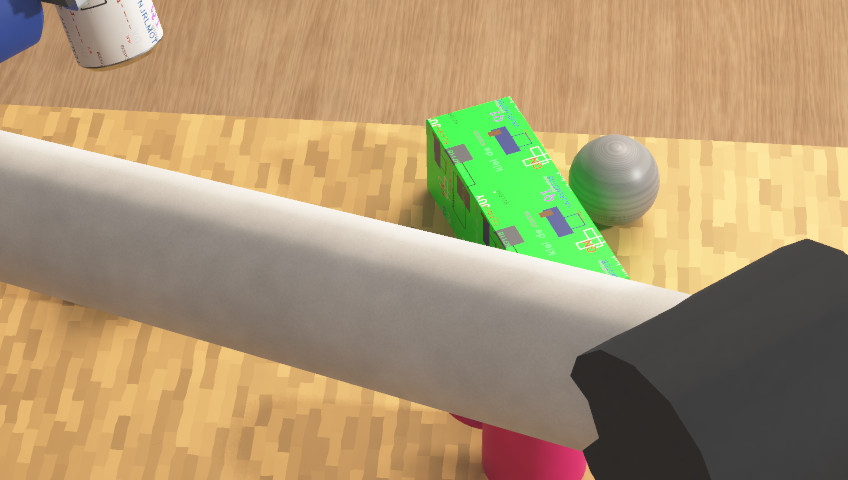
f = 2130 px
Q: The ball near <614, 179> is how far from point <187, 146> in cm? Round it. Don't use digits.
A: thirty-four centimetres
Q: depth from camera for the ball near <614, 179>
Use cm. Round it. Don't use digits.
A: one hundred fifty-two centimetres
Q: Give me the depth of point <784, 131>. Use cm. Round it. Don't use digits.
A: two hundred sixty-eight centimetres
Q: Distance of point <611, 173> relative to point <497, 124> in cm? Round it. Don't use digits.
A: nine centimetres
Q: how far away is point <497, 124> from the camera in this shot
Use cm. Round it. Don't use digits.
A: one hundred fifty-five centimetres
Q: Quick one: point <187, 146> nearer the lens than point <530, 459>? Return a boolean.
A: false
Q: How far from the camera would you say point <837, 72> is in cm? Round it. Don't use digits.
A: two hundred seventy-six centimetres
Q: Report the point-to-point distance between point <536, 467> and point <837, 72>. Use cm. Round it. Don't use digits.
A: one hundred fifty-one centimetres
